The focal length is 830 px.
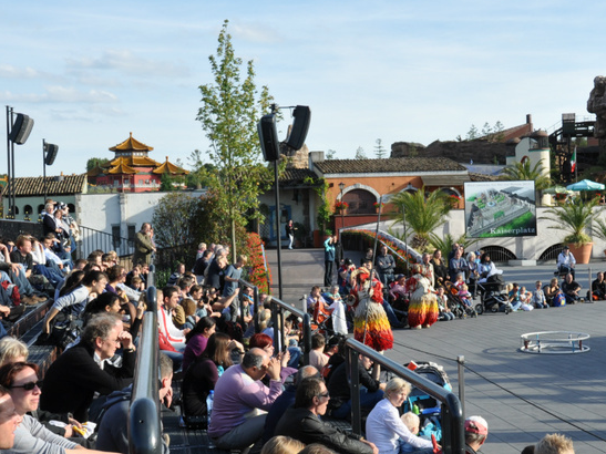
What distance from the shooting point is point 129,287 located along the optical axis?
12.4m

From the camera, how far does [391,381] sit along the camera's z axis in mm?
6503

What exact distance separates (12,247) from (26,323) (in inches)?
160

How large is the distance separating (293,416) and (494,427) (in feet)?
17.9

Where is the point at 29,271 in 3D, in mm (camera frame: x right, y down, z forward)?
(-4486, 737, 13939)

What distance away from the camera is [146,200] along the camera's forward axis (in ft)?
148

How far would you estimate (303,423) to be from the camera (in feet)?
17.2

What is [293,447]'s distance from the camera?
4.05m

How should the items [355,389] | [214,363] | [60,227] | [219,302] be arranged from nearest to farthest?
[355,389] < [214,363] < [219,302] < [60,227]

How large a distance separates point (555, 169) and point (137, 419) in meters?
59.6

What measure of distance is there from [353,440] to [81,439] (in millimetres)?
1769

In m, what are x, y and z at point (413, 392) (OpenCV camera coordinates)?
(1.10, 1.64, 8.23)

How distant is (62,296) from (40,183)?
150 feet

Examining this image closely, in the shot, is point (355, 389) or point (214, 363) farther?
point (214, 363)

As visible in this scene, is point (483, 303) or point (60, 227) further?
point (483, 303)

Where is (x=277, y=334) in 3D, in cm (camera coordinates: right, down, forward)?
(-28, 119, 922)

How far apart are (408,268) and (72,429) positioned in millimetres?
21532

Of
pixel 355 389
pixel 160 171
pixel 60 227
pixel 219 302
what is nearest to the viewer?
pixel 355 389

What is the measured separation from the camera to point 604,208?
3910 cm

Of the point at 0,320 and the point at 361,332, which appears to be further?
the point at 361,332

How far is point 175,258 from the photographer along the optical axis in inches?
1177

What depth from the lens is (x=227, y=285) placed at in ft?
49.9

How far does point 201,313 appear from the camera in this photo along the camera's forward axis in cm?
1283
